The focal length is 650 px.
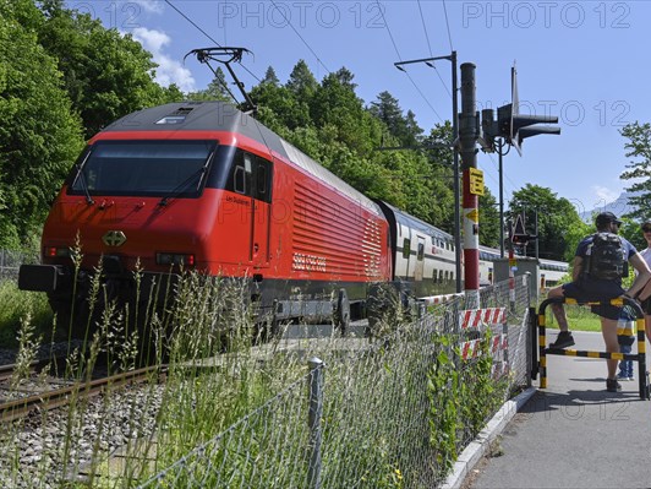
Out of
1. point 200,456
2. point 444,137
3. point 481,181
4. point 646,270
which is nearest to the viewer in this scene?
point 200,456

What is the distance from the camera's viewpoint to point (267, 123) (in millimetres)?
58985

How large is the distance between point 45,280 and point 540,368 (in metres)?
5.97

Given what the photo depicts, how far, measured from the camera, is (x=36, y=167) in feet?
104

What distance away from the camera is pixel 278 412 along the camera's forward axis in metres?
2.58

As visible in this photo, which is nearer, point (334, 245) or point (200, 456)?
point (200, 456)

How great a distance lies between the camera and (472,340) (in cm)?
573

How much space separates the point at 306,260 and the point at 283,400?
840 centimetres

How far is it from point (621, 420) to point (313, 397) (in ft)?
14.8

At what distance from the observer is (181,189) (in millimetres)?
8349

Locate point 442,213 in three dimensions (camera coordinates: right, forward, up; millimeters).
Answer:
(11862, 65662, 3107)

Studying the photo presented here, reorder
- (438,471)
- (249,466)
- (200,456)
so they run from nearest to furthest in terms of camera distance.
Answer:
(200,456)
(249,466)
(438,471)

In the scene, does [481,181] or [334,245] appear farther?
[334,245]

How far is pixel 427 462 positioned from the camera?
13.7ft

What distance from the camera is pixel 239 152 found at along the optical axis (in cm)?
880

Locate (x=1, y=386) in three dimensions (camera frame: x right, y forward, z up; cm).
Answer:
(-340, 688, -149)

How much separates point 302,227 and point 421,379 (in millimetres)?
6799

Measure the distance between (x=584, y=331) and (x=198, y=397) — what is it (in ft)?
51.3

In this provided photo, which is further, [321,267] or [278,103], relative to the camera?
[278,103]

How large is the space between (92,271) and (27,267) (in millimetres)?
743

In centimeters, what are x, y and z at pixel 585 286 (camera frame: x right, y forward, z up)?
(289, 717, -46)

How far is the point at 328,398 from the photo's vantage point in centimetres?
308

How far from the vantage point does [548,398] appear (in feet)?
23.0
